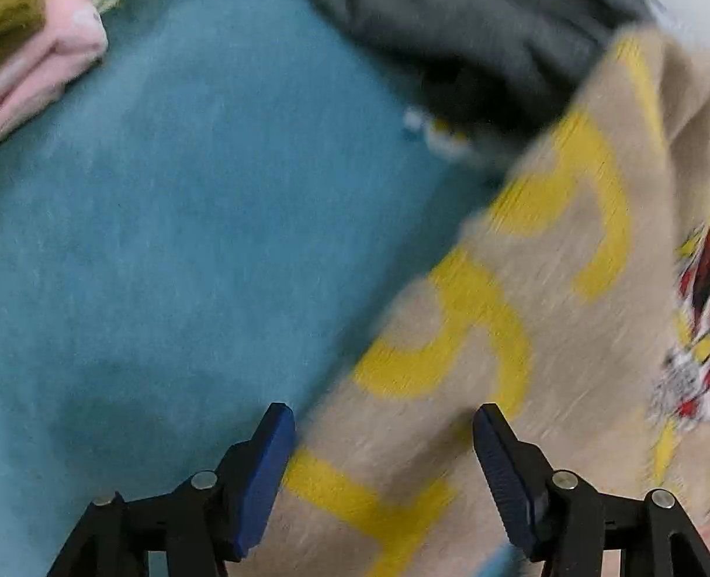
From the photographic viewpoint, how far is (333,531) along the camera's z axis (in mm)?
110

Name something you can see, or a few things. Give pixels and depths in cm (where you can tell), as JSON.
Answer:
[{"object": "dark grey knitted garment", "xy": [475, 4]}, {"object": "pale pink garment", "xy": [26, 86]}, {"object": "teal plush blanket", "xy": [148, 238], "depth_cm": 13.3}]

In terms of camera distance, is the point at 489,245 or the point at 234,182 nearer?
the point at 489,245

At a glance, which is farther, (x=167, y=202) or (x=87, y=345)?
(x=167, y=202)

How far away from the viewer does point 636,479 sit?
0.126 meters

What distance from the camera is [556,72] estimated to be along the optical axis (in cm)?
14.2

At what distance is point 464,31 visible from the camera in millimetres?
136

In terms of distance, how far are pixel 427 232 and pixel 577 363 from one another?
8.5 cm

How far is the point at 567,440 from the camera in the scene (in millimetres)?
118

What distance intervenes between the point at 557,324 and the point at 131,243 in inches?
6.81

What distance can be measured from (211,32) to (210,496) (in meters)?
0.242

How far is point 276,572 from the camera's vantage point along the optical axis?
0.103 m

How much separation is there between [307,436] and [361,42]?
0.218m

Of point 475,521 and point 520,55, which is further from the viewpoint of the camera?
point 520,55

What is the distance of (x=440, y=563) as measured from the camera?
0.112 m

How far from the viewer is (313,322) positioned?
0.448 ft

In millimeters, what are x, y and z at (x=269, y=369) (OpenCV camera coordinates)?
(-32, 29, 128)

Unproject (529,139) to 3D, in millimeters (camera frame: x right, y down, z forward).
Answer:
(102, -92, 185)
